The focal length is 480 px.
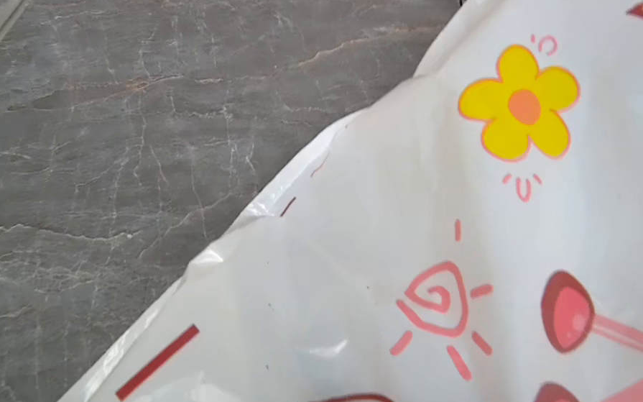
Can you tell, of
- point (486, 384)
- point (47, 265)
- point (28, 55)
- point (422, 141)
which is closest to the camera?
point (486, 384)

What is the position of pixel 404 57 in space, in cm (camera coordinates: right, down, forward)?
(4.5, -7.5, 28.8)

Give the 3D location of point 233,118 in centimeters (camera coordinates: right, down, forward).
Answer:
(-4.7, -4.0, 25.1)

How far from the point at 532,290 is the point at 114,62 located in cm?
25.1

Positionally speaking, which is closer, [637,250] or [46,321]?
[637,250]

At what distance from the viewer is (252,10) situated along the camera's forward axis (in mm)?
317

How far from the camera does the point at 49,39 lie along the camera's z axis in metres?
0.294

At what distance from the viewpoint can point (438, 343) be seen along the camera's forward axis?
0.470 ft

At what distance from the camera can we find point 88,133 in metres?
0.241

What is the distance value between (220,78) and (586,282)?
0.203 meters

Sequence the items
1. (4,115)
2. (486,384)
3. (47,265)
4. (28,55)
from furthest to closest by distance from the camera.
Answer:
(28,55)
(4,115)
(47,265)
(486,384)

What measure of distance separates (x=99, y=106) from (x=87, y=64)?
4.1 cm

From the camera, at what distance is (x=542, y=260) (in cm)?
14.3

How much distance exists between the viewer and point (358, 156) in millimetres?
176

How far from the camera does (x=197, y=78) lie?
272 millimetres

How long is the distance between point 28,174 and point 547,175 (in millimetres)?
220

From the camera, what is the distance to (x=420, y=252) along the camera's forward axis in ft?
0.508

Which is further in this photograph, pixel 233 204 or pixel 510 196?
pixel 233 204

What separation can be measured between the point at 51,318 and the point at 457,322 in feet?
0.484

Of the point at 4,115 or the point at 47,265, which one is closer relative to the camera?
the point at 47,265

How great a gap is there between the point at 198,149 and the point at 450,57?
0.123 metres

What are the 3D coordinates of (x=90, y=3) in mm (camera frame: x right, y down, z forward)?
(-158, -125, 321)

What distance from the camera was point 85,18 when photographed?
31.1 cm
